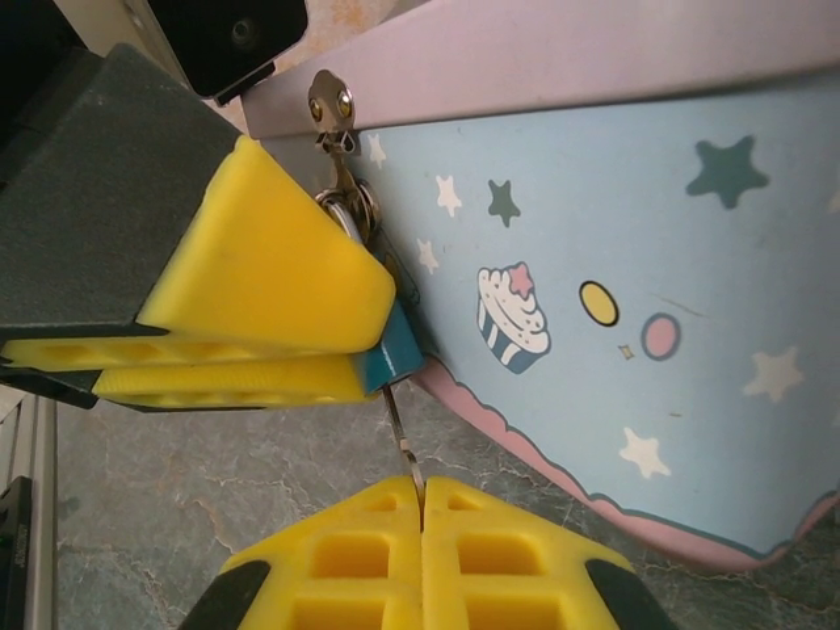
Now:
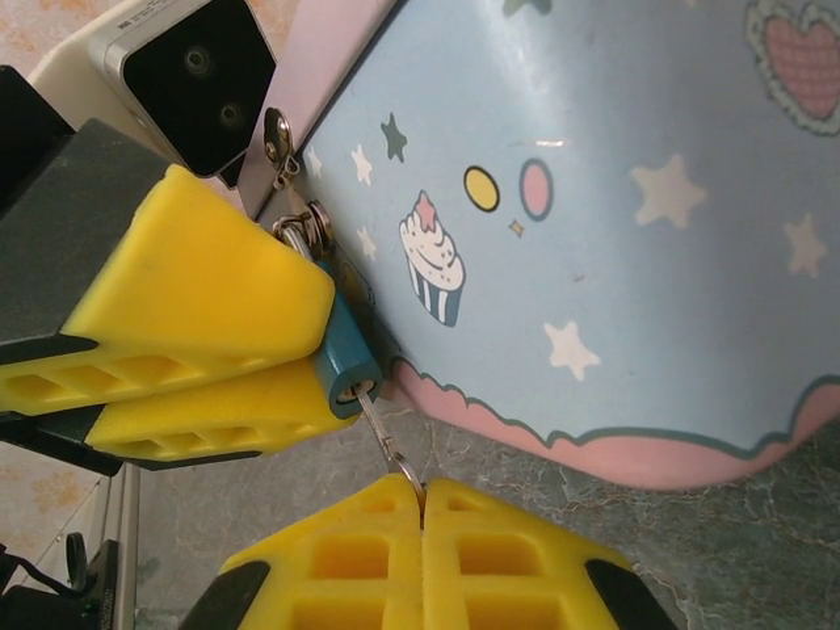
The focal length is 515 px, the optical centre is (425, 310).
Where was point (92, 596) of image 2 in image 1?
[3, 531]
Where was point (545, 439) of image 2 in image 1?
moved
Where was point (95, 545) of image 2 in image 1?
[2, 482]
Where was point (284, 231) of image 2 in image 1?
moved
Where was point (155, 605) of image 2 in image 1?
[82, 536]
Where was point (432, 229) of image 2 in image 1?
moved
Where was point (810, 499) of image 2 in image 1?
hidden
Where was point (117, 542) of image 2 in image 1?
[30, 480]
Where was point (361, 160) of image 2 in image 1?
moved
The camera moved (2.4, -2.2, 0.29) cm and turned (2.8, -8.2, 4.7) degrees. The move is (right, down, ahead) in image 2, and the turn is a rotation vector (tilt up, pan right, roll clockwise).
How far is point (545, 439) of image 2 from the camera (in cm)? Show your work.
Match in image 1: it moved, so can't triangulate
Depth ≈ 6.3 cm
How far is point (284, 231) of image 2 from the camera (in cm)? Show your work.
Match in image 1: it moved, so can't triangulate
Depth ≈ 10.8 cm
